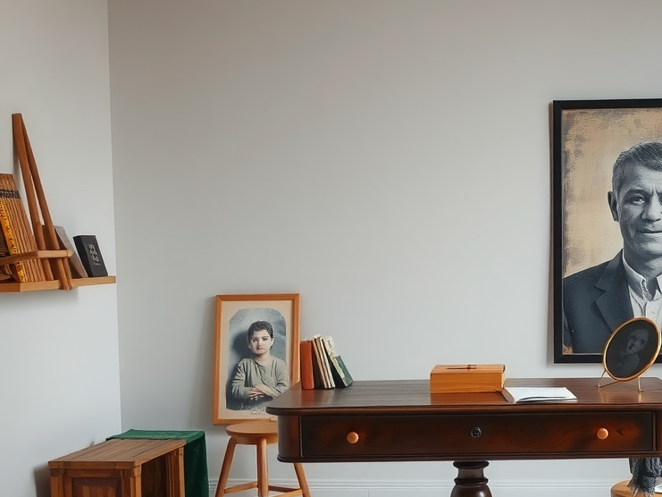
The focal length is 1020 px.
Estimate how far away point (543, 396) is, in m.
3.147
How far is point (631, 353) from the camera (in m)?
3.332
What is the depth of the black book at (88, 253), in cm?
503.9
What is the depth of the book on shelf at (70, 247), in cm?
490.6
